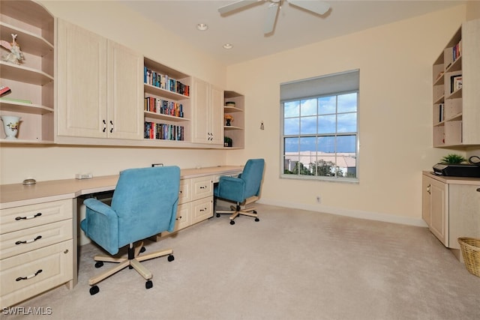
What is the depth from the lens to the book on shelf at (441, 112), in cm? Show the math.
Edges: (441, 103), (441, 122)
True size across the view ≈ 24.8 cm
Size in pixels = 122 - 103 = 19 px
Focal length ≈ 210 px
Distance from the camera = focal length * true size / size in pixels = 210 * 24.8 / 19 = 274.1 cm
